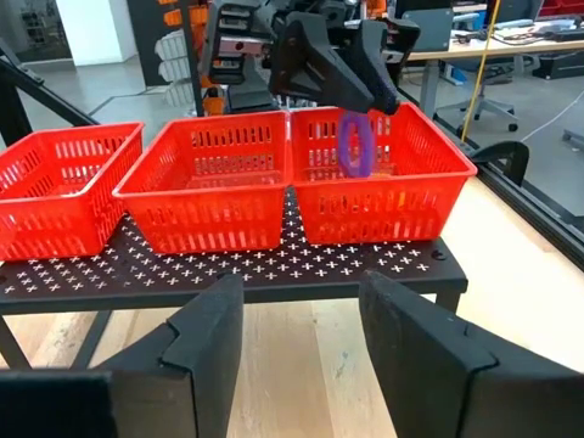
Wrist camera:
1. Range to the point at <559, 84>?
3904 mm
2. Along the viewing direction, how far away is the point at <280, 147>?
368 mm
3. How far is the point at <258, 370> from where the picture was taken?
351 mm
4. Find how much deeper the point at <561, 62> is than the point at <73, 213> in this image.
3279 mm
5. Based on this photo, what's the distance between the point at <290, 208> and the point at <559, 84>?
4574 mm
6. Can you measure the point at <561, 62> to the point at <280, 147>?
4125 mm
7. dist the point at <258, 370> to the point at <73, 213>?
208 mm
